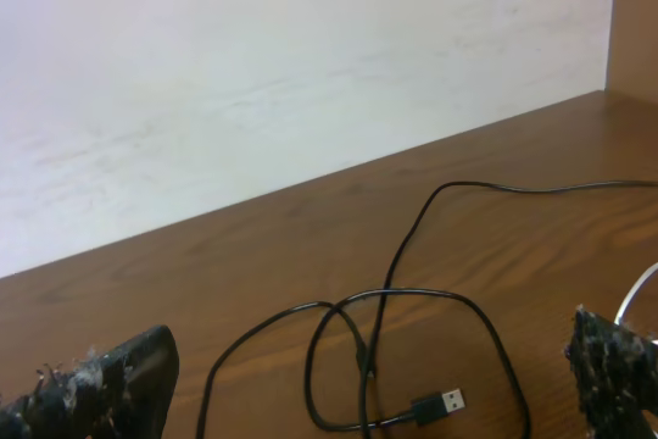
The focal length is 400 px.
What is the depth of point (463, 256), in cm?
38.7
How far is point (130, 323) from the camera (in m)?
0.41
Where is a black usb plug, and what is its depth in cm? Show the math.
Pixel: (431, 407)
Edges: (414, 414), (462, 398)
Span in pixels = √((462 − 414)² + (414 − 398)²) = 51 px
Actual span ≈ 3.3 cm
Depth = focal length × actual span / span in pixels = 400 × 3.3 / 51 = 25.9 cm
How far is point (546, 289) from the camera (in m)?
0.33
